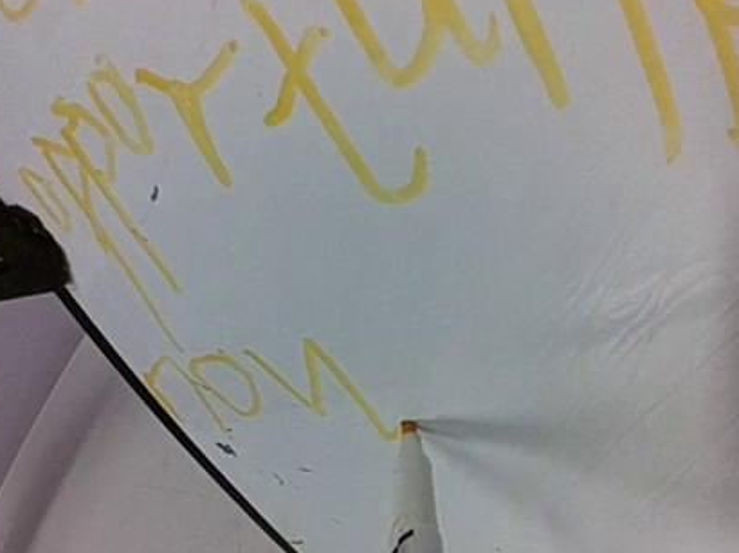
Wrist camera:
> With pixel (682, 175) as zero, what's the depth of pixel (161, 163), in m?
0.036 m
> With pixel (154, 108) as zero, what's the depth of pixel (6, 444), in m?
0.478 m
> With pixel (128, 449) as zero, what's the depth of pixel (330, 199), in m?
-0.356 m
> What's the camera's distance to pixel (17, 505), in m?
0.519 m
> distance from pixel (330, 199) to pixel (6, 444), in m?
0.647 m
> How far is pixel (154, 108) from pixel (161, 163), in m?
0.012 m
